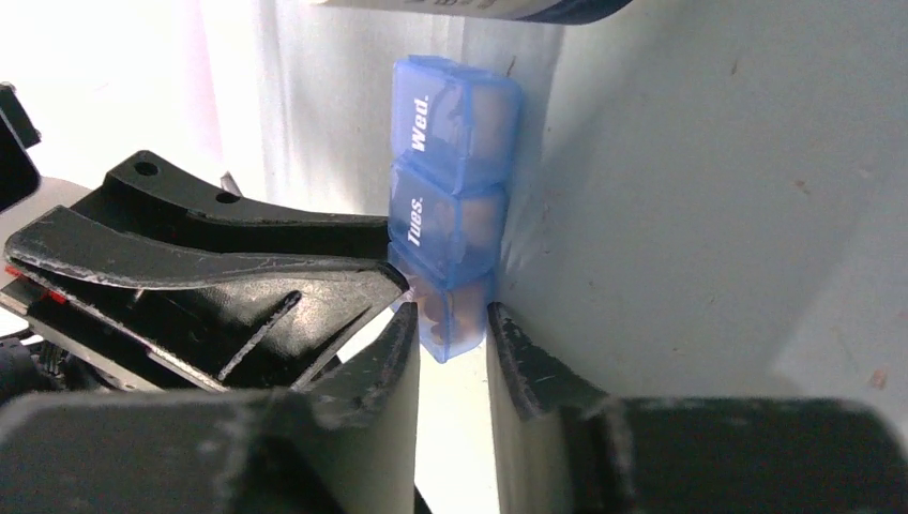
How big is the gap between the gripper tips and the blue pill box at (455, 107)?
about 65 millimetres

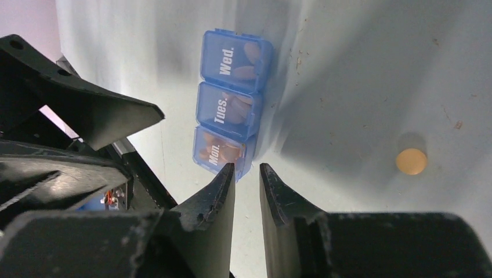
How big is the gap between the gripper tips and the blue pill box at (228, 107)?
about 38 millimetres

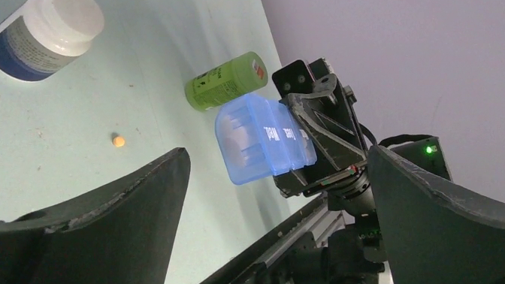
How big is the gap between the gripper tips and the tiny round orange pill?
about 242 millimetres

